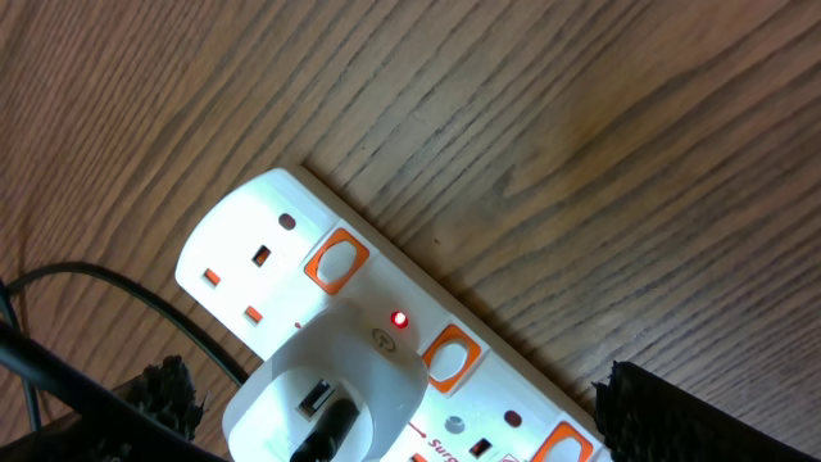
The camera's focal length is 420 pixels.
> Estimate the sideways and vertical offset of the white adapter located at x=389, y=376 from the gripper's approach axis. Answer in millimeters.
6 millimeters to the left, then 26 millimeters down
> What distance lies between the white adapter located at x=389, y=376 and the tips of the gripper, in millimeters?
39 millimeters
